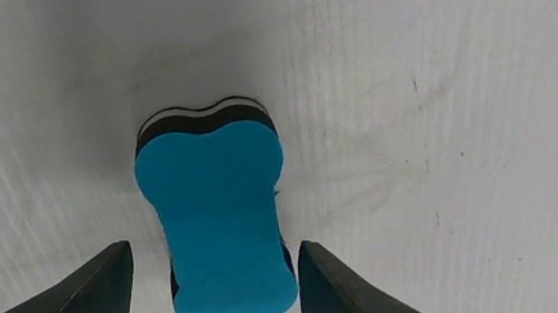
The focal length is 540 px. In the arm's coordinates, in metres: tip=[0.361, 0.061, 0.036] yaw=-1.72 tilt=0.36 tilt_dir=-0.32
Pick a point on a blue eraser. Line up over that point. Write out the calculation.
Blue eraser: pixel (208, 166)
Going straight down, the gripper lands at: (211, 240)
Error right in the picture ≈ -0.001 m
Error up in the picture ≈ 0.024 m
Picture right, in the arm's axes = (cos(yaw), sin(yaw)) = (cos(-1.72), sin(-1.72)) = (-0.149, -0.989)
Picture up, in the arm's axes = (-sin(yaw), cos(yaw)) = (0.989, -0.149)
Move = error right × picture right + error up × picture up = -0.001 × (-0.149, -0.989) + 0.024 × (0.989, -0.149) = (0.024, -0.003) m
New position = tip + move = (0.361, 0.061) + (0.024, -0.003) = (0.385, 0.058) m
Length of the move = √(0.024² + (-0.003)²) = 0.024 m
Lined up to begin with (within 0.02 m)? 0.024 ≥ 0.02, so no
